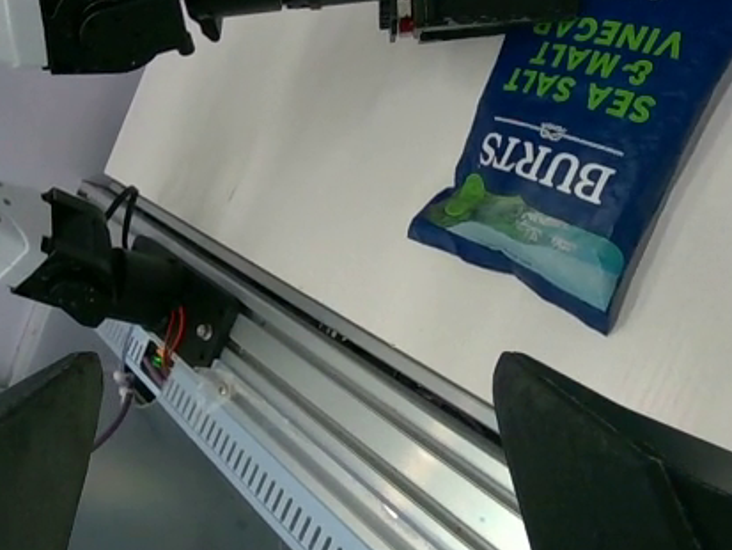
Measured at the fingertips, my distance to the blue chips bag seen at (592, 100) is 10.5 inches.
